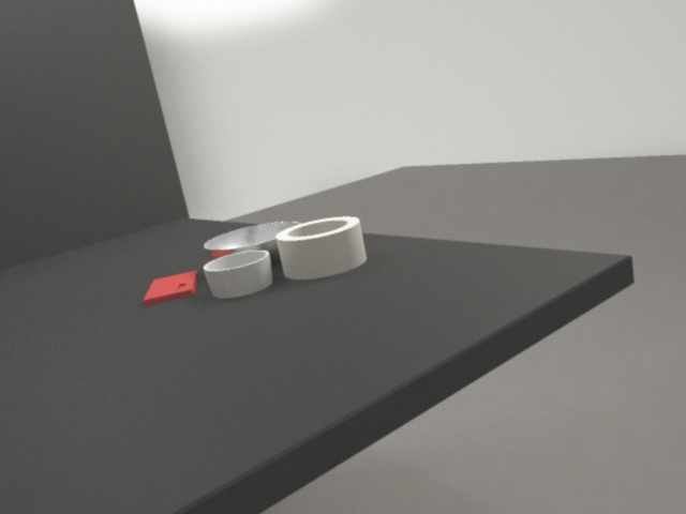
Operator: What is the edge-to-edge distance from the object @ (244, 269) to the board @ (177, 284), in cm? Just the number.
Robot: 2.5
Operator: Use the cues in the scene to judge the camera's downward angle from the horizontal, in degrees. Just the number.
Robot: 14
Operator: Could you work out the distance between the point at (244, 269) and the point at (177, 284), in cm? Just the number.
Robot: 13.2
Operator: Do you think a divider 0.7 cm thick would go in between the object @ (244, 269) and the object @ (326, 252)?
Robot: yes
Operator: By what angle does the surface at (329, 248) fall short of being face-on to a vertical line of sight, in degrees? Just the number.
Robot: 90
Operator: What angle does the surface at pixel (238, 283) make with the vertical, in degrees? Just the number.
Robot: 6
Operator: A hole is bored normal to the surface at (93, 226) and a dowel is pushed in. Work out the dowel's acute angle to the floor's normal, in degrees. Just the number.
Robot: 90
